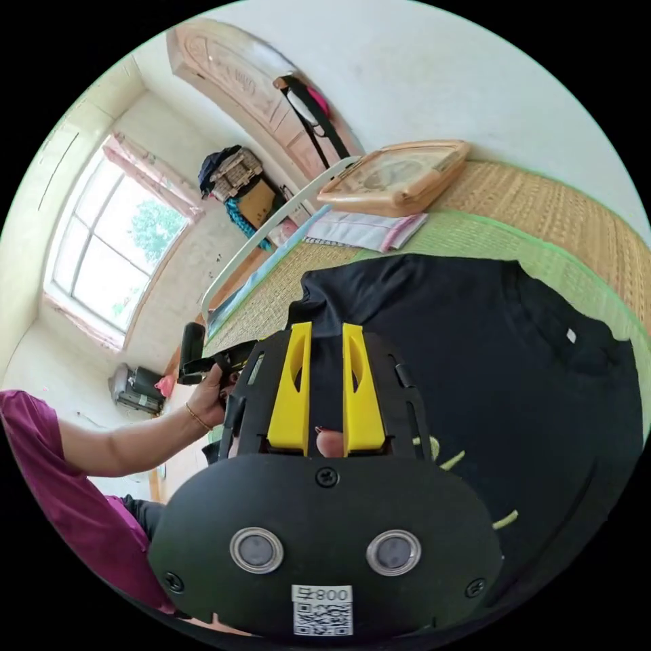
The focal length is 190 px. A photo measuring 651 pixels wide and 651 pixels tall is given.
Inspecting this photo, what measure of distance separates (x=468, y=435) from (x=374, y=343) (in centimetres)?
16.5

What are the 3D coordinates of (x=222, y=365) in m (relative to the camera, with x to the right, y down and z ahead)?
(-0.150, 0.051, 0.245)

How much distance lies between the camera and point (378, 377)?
0.268 feet

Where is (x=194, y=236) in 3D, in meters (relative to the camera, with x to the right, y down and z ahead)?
(-1.820, -1.281, 2.028)

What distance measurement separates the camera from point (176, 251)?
6.539ft

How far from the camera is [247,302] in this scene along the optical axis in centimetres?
56.6

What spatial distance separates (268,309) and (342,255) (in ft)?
0.761

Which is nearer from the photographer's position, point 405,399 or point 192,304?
point 405,399

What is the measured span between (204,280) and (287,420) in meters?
3.061

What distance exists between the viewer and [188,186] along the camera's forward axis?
1.589 m

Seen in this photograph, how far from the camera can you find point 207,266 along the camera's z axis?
2.329 meters

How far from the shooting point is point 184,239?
197.8 centimetres

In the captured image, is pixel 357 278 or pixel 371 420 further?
pixel 357 278

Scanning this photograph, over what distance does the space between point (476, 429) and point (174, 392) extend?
137.22 inches

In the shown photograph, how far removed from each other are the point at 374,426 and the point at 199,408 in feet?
0.931

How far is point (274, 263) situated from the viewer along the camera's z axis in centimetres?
59.2

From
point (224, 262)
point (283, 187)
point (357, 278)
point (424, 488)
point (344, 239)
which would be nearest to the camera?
point (424, 488)

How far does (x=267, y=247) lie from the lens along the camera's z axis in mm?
2035

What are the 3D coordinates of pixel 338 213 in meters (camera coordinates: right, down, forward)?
(0.033, -0.352, 0.509)

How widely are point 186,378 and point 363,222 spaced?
1.623 feet

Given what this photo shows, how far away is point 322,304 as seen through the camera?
0.352 metres

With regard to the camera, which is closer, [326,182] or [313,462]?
[313,462]

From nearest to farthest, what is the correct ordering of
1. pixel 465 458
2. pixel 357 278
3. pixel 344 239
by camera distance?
pixel 465 458, pixel 357 278, pixel 344 239
